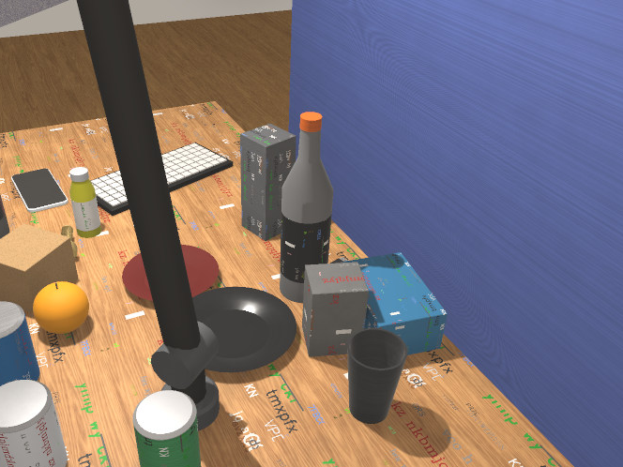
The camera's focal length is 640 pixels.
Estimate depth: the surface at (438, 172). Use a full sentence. The surface at (438, 172) is at a depth of 49.7 inches.
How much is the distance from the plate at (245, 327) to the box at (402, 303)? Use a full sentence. The straight-line distance between the plate at (245, 327) and the box at (402, 303) is 9.2 inches.
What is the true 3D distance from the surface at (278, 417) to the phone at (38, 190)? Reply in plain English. Straight-line distance, the surface at (278, 417) to the phone at (38, 190): 28.7 inches.
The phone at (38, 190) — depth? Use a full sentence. Measured from the camera, the phone at (38, 190) is 49.0 inches away.
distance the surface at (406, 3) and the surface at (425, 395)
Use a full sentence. The surface at (406, 3) and the surface at (425, 395) sit about 29.9 inches from each other.
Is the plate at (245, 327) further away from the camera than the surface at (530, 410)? No.
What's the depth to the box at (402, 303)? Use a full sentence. The box at (402, 303) has a depth from the camera of 36.0 inches.
